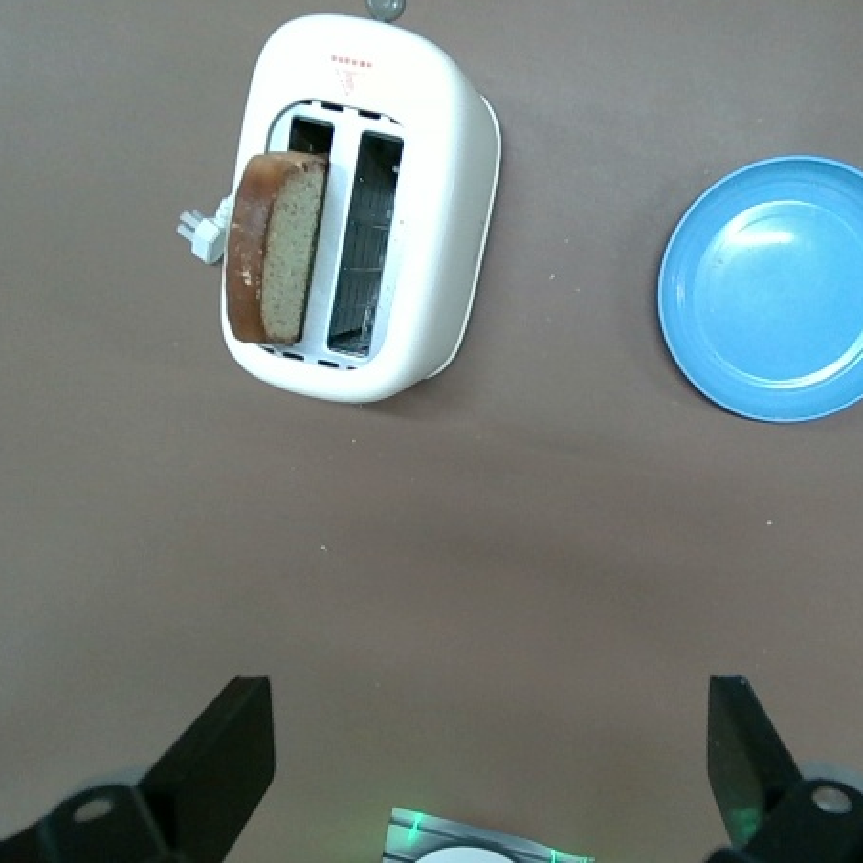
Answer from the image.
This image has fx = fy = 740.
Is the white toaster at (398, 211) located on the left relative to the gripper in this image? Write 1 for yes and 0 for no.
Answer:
1
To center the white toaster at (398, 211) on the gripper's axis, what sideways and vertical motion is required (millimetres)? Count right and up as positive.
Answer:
-71, 154
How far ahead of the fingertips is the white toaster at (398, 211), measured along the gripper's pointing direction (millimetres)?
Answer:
275
